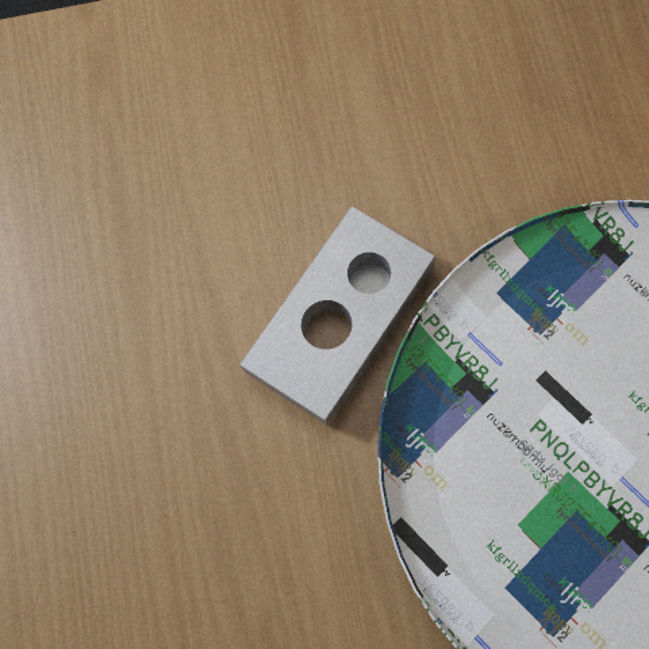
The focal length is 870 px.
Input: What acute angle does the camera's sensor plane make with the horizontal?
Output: 16 deg
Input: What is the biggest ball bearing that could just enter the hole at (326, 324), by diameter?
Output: 2.7 centimetres
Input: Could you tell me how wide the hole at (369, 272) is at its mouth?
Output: 2.3 centimetres
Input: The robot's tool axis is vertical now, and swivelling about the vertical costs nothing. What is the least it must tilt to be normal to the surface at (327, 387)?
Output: 0 deg
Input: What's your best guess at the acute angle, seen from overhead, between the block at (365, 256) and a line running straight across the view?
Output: 56 deg
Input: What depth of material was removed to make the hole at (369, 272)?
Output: 1.9 centimetres
